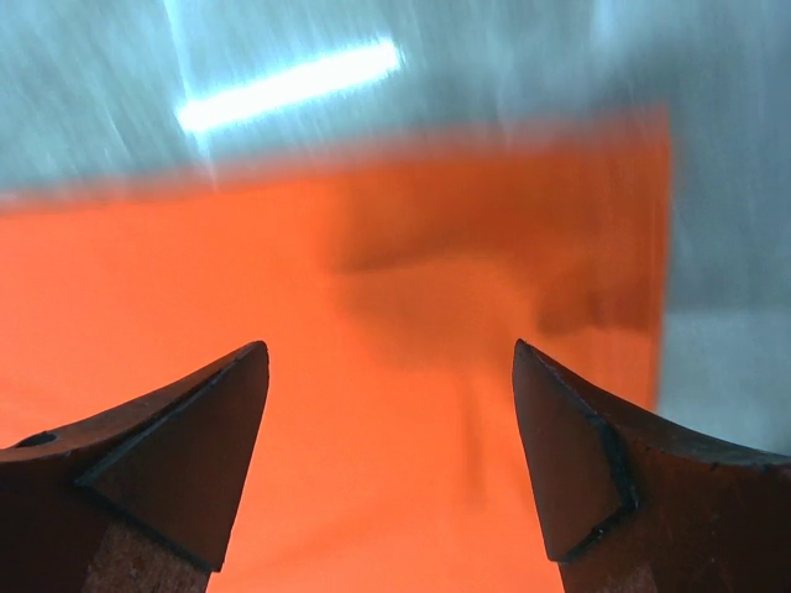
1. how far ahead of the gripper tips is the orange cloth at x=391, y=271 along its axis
30mm
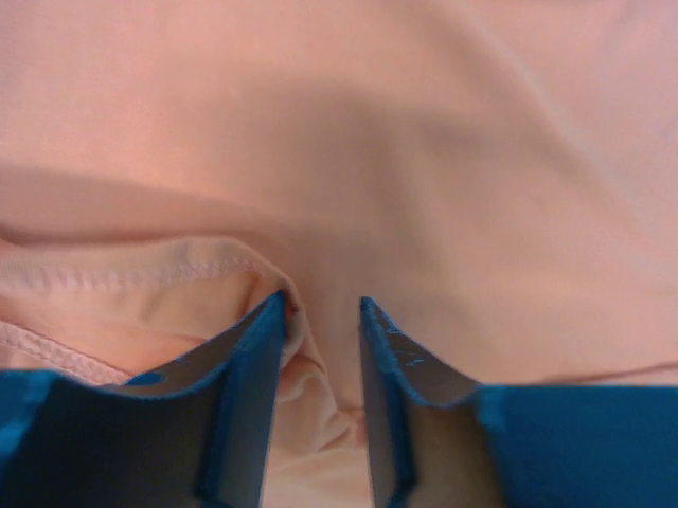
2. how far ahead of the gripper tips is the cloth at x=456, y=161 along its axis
53mm
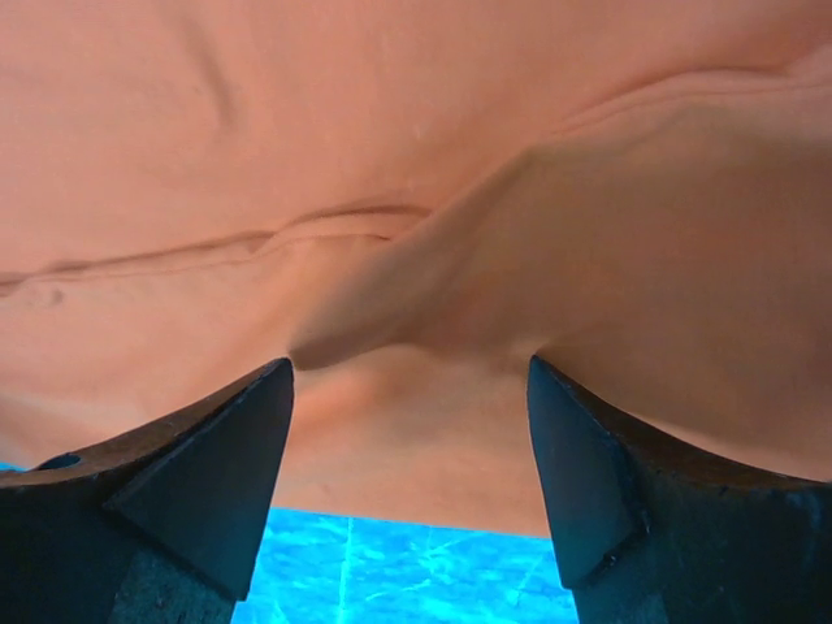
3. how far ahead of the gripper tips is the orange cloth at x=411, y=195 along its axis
28mm
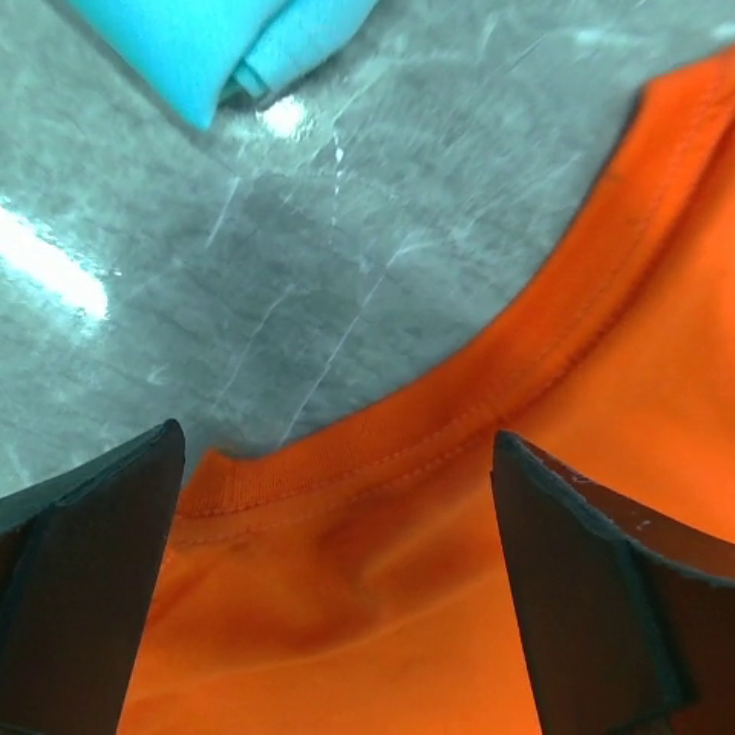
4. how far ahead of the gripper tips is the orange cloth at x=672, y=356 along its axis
42mm
